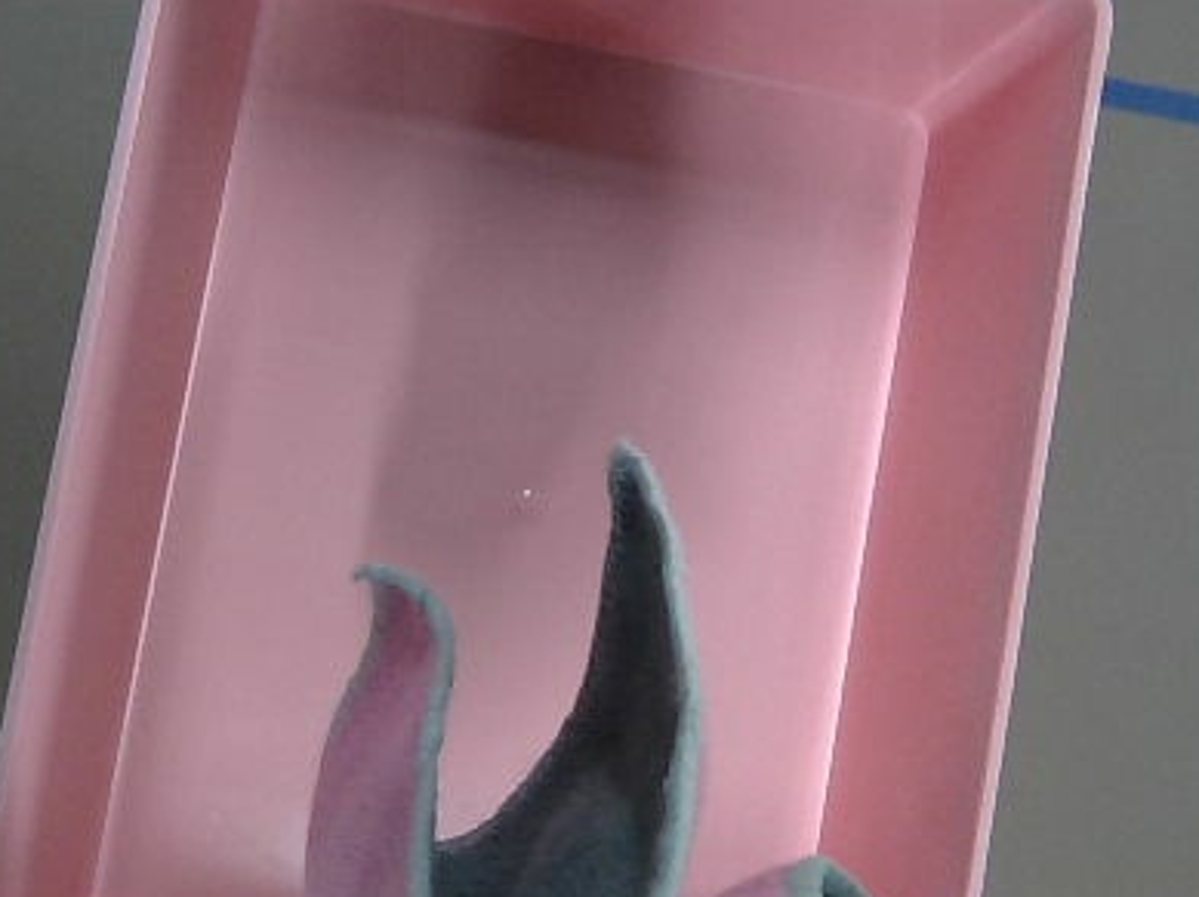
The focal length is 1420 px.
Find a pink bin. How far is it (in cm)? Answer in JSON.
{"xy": [528, 158], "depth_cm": 46.1}
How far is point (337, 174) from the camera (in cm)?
45.5
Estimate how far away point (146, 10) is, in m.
0.351
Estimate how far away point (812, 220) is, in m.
0.470
